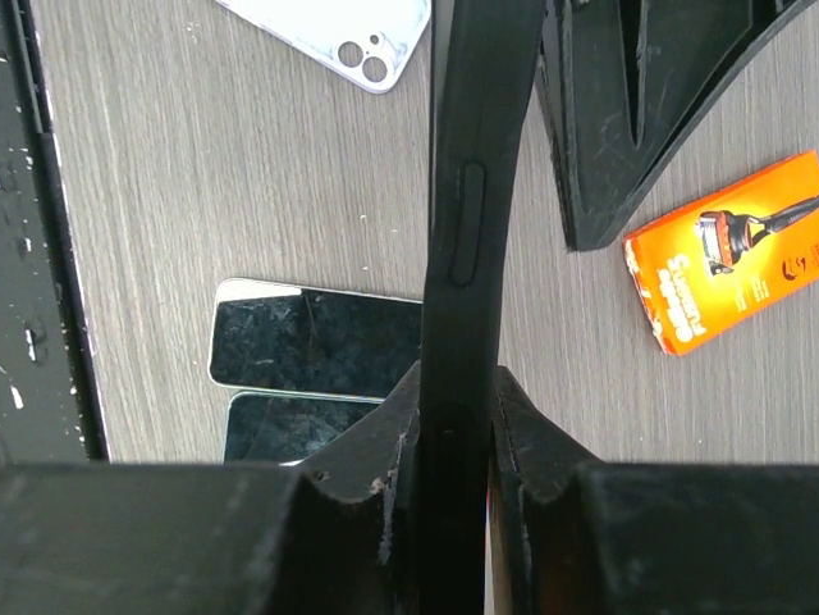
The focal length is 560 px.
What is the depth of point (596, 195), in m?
0.174
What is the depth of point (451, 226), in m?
0.083
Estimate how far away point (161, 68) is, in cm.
33.3
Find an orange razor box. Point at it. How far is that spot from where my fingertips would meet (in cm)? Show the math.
Where the fingertips would meet: at (460, 372), depth ≈ 14.9 cm
Orange razor box: at (749, 244), depth ≈ 43.4 cm
Forward = object depth - fingertip depth = 43.4 - 14.9 = 28.5 cm
Right of the fingertips ≈ 22.2 cm
Down from the fingertips ≈ -6.8 cm
Total distance = √(forward² + right² + down²) = √(28.5² + 22.2² + (-6.8)²) = 36.8 cm
